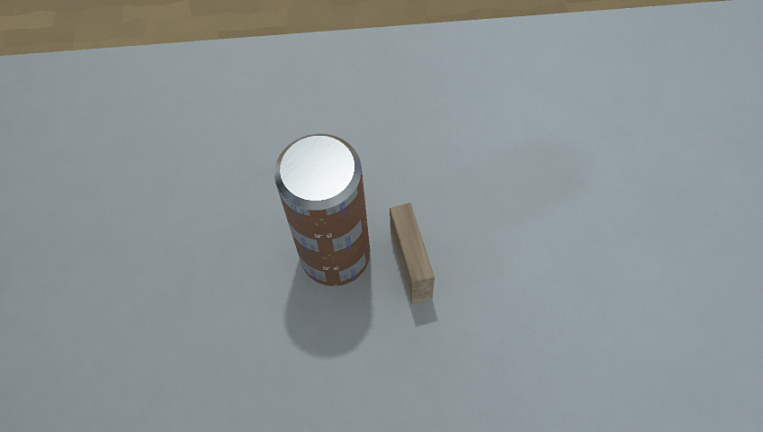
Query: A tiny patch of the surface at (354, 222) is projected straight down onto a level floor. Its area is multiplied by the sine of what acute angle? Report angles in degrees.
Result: 0
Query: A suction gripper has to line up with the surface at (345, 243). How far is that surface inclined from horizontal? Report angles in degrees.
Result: 90
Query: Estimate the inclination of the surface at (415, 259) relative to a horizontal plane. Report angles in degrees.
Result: 0
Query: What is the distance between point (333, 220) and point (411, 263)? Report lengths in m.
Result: 0.082
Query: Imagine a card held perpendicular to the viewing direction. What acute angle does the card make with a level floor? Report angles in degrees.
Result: 26
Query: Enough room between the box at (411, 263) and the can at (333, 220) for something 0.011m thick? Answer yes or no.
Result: Yes.
